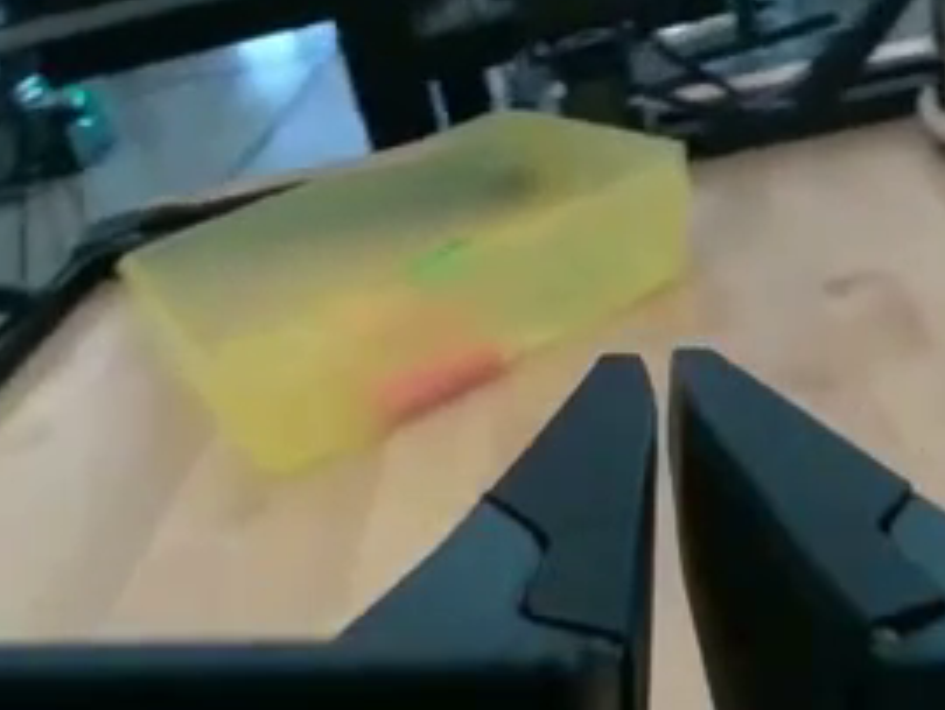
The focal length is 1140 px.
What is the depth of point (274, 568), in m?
0.432
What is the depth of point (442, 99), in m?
1.135
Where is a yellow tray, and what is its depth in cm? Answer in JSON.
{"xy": [365, 292], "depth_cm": 48.9}
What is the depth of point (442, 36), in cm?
110.1
